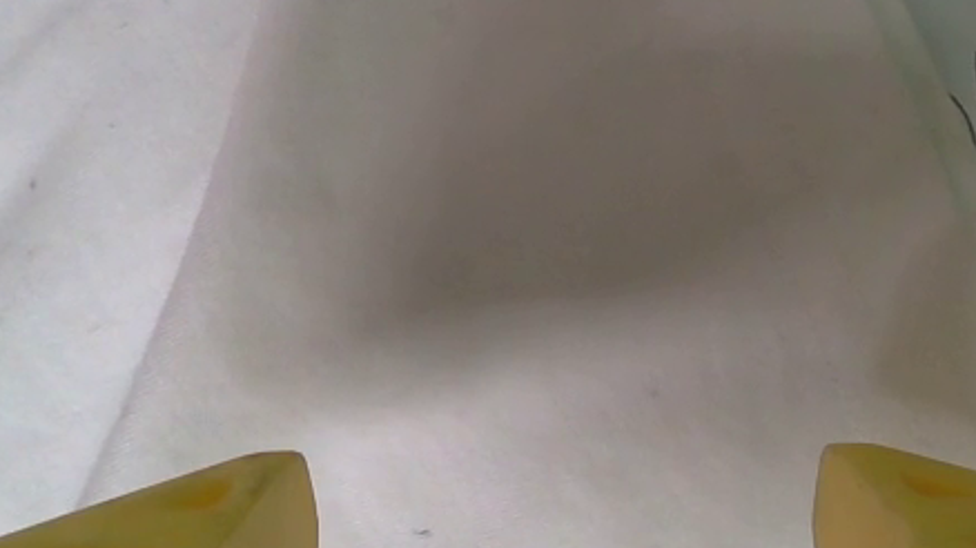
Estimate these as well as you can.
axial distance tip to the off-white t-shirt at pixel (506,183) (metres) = 0.04
